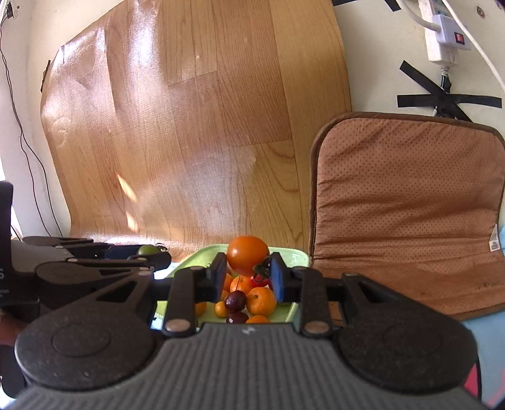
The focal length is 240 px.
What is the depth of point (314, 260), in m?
0.363
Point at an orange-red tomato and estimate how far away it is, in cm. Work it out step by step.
Position in the image: (246, 252)
Edges: (233, 270), (257, 238)
Size in pixels = sqrt((257 - 233)**2 + (270 - 238)**2) = 40 px
True size ~ 2.5 cm
Depth = focal length * true size / size in pixels = 240 * 2.5 / 40 = 15.0 cm
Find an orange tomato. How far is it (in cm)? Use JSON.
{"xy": [242, 284], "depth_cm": 28.9}
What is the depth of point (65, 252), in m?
0.146
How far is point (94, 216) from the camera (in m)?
0.544
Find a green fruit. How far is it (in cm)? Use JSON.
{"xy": [155, 249], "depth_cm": 22.4}
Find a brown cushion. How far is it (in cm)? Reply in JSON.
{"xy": [407, 192], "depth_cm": 28.3}
